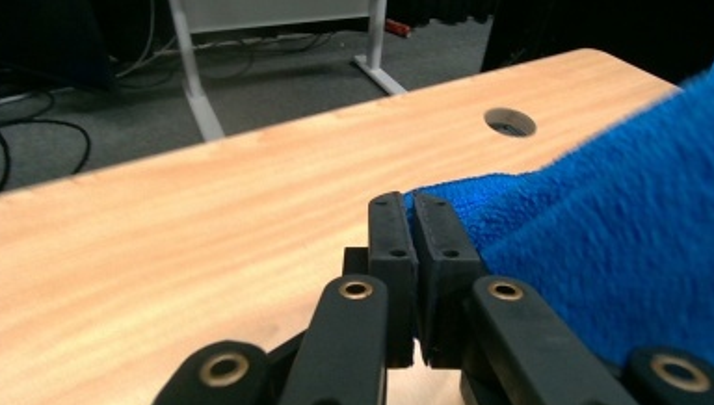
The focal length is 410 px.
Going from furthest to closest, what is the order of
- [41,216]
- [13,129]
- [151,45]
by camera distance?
[151,45], [13,129], [41,216]

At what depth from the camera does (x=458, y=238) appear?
84 millimetres

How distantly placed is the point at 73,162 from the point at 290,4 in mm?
883

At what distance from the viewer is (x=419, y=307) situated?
0.283 feet

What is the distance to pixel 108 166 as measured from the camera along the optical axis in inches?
48.58

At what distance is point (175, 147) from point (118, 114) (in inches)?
11.80

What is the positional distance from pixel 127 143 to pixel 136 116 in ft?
0.54

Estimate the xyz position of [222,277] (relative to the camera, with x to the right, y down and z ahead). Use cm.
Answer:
(-7.9, 4.4, 23.8)

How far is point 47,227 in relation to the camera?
0.25m

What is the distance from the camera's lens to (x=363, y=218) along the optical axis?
0.916ft

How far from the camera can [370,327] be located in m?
0.06

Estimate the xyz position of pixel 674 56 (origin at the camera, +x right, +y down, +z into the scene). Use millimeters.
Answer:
(804, -370, 997)

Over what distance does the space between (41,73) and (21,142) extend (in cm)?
23.8

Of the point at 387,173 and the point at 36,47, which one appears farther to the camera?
the point at 36,47

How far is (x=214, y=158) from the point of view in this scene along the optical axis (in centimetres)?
31.2

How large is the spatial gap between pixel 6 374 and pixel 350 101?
1.50 metres

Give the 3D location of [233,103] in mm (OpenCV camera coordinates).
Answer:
(-464, -374, 1530)

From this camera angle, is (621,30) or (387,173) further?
(621,30)

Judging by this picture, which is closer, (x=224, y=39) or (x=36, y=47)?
(x=36, y=47)

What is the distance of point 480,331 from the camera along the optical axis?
0.07 m

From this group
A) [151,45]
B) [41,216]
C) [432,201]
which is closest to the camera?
[432,201]

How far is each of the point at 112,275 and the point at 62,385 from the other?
61mm

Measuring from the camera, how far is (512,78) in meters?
0.45
